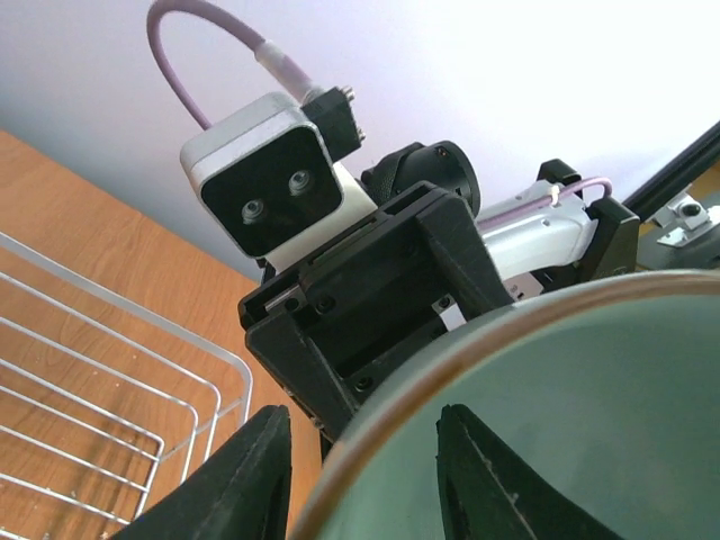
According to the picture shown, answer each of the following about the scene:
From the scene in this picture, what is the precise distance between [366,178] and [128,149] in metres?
0.55

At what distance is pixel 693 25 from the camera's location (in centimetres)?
67.1

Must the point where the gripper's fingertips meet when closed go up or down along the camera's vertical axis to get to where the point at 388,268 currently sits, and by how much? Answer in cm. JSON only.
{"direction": "up", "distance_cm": 3.6}

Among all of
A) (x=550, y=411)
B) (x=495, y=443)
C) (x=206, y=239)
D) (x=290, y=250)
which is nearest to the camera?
(x=495, y=443)

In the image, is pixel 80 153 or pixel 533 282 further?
pixel 80 153

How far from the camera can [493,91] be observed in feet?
2.27

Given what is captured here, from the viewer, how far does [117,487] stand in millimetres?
354

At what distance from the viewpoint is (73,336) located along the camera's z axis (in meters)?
0.43

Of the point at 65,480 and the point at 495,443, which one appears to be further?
the point at 65,480

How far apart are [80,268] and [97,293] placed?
186mm

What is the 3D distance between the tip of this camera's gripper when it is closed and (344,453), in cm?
2.3

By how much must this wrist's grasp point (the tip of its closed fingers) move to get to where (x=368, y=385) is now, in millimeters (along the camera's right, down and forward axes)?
(4, 15, 99)

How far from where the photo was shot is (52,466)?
1.091 feet

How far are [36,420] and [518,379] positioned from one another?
1.272 ft

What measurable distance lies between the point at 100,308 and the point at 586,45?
767 mm

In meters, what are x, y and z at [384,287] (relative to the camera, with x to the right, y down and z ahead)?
(0.011, 0.007, 0.182)

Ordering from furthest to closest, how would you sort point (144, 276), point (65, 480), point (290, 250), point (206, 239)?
point (206, 239), point (144, 276), point (65, 480), point (290, 250)

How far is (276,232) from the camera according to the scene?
0.534 ft

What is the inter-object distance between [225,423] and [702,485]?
447 mm

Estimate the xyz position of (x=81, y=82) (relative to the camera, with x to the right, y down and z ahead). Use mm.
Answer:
(-390, -268, 618)

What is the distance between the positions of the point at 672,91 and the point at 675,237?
277 millimetres

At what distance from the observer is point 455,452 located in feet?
0.26

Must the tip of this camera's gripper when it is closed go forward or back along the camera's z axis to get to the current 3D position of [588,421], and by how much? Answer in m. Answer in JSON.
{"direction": "forward", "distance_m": 0.031}

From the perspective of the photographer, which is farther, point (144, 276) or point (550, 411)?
point (144, 276)

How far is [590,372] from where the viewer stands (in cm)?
12.1

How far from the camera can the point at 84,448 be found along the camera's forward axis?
1.175 feet

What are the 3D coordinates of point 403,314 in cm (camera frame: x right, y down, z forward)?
(2.1, 1.9, 19.3)
